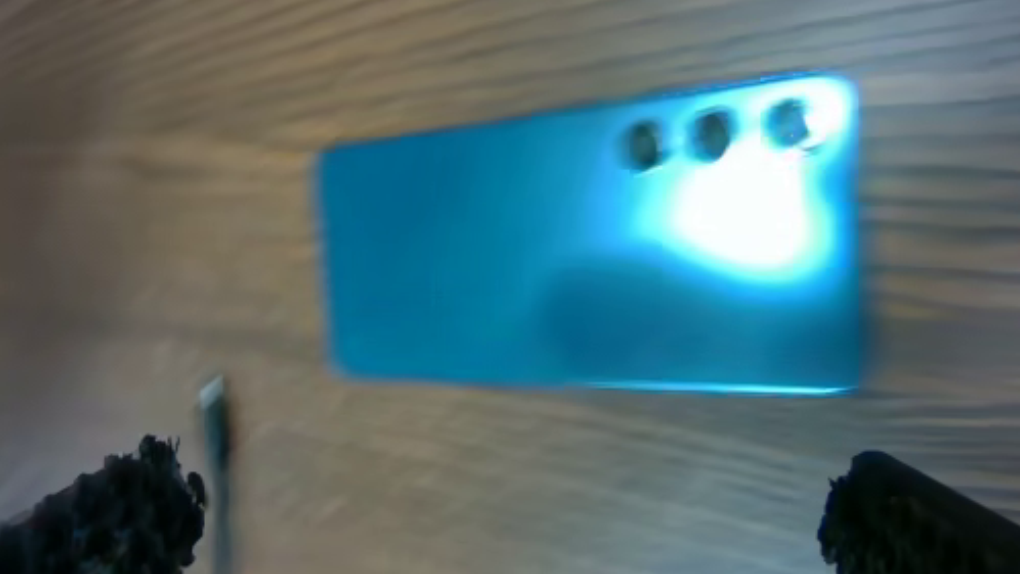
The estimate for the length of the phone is 15.5 centimetres.
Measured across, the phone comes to 7.4 centimetres.
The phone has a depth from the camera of 17.5 centimetres.
